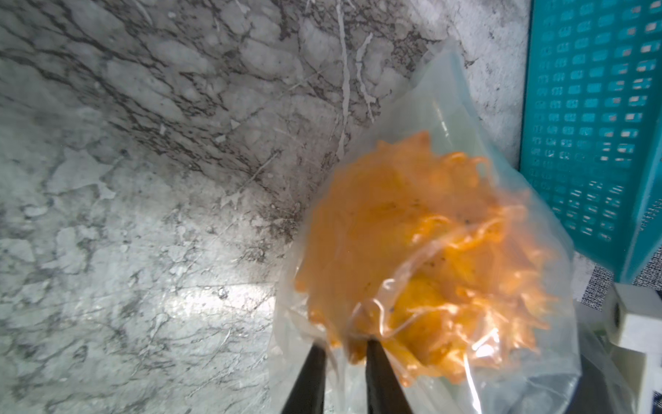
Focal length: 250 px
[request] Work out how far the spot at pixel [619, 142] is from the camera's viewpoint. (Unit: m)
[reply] Around 0.171 m
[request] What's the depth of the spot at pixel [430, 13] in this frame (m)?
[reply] Around 0.168 m
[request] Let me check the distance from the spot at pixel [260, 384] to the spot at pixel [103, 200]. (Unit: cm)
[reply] Around 14.5 cm
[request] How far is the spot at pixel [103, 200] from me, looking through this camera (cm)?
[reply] Around 11.4 cm
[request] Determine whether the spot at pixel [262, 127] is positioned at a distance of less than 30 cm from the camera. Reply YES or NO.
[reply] YES
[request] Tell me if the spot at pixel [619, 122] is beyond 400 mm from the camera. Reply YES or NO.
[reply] NO
